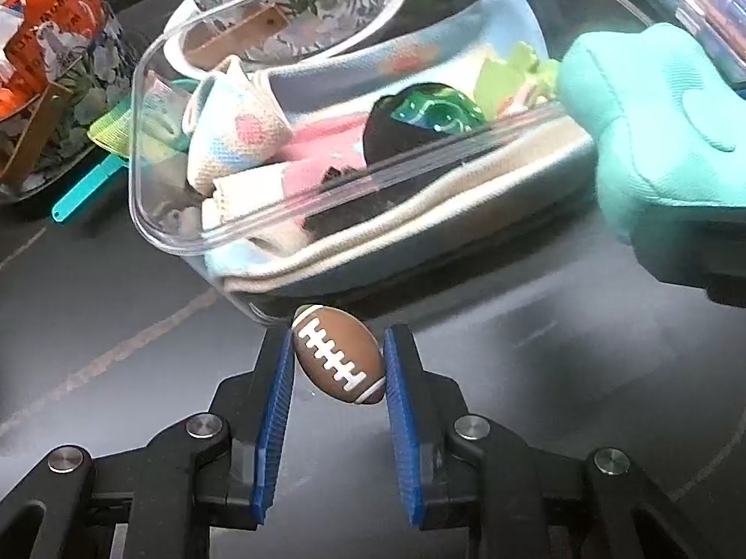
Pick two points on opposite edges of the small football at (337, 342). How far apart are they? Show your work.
Physical size ≈ 2.5 cm
Edge pixels: (334, 308), (343, 401)
Size in pixels = √((343 - 334)² + (401 - 308)²) = 93 px
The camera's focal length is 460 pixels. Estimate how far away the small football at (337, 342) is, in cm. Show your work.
Distance from the camera = focal length × physical size / size in pixels = 460 × 2.5 / 93 = 12.4 cm
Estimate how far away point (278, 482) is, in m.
0.184
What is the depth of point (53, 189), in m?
0.325
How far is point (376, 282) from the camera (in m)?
0.220
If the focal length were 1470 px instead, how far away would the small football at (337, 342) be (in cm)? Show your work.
Distance from the camera = focal length × physical size / size in pixels = 1470 × 2.5 / 93 = 39.5 cm
